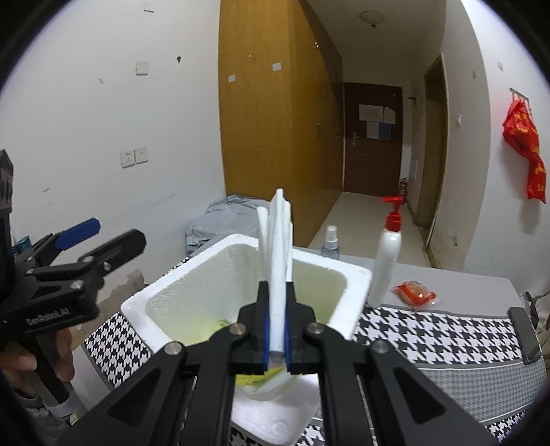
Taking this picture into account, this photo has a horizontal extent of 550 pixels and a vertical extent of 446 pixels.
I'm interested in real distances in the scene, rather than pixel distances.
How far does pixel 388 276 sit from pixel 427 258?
1901 millimetres

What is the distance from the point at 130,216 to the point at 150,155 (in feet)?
1.164

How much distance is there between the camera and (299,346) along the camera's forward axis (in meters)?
0.073

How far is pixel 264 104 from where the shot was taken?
1.227m

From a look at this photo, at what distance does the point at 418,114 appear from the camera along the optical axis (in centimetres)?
214.3

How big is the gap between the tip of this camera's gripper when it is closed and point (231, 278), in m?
0.143

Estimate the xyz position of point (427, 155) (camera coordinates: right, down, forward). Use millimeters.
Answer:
(1855, -958, 1950)

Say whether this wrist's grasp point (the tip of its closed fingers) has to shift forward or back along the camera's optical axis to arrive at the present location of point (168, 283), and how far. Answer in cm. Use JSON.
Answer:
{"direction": "forward", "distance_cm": 5.3}

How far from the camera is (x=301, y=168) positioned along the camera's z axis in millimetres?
1533

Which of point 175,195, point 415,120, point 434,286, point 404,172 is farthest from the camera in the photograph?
point 404,172

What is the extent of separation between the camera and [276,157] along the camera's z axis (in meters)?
1.371

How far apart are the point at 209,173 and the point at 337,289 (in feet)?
4.814

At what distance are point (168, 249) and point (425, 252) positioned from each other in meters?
2.303

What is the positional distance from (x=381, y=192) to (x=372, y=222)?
4.187 ft

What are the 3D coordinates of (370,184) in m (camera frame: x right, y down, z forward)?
(1.691, -0.887, 3.438)

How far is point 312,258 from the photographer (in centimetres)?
21.7

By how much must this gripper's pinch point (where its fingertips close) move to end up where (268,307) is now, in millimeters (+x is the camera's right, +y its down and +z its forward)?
(-4, -2, -37)

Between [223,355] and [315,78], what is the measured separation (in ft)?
6.835

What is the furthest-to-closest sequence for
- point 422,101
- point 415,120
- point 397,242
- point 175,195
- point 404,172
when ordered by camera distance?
point 404,172, point 415,120, point 422,101, point 175,195, point 397,242

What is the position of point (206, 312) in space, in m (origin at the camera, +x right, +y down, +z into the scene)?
(-0.082, 0.094, 0.229)

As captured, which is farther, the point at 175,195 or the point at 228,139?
the point at 228,139

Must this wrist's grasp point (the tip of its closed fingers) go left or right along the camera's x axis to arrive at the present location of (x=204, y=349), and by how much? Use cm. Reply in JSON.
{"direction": "left", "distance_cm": 2.9}

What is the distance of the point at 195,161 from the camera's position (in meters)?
1.300

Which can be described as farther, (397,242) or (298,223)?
(298,223)

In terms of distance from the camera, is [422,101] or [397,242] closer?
[397,242]

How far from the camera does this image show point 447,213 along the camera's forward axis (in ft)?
4.407

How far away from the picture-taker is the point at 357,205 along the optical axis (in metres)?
3.075
